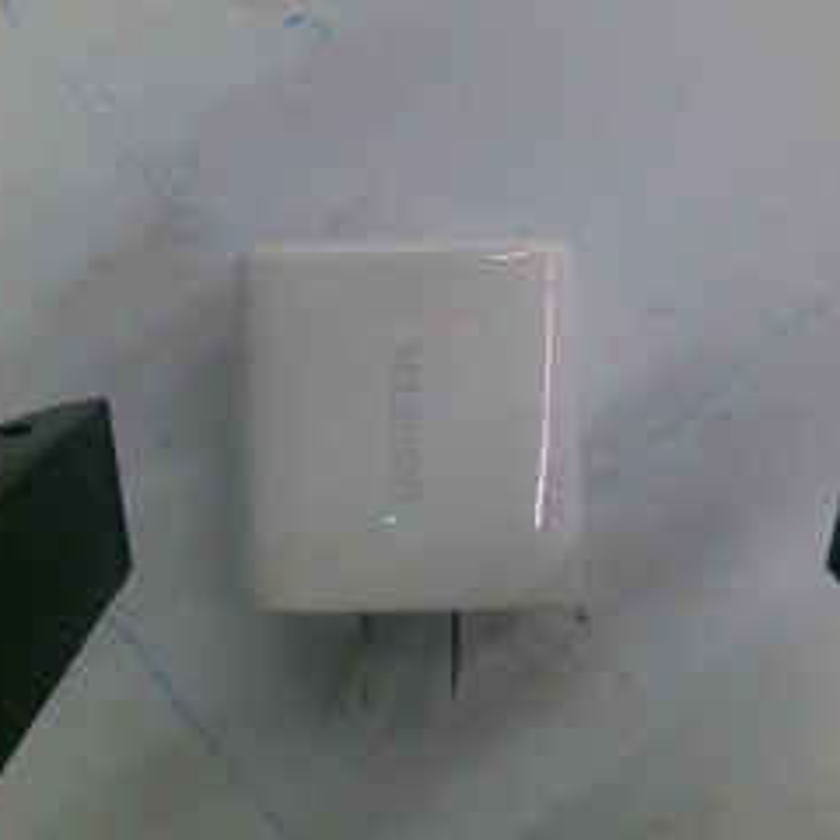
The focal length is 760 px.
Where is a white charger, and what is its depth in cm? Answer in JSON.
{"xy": [407, 411], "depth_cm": 9.6}
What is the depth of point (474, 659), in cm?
12.2
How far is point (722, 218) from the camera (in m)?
0.125
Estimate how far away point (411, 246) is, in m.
0.097
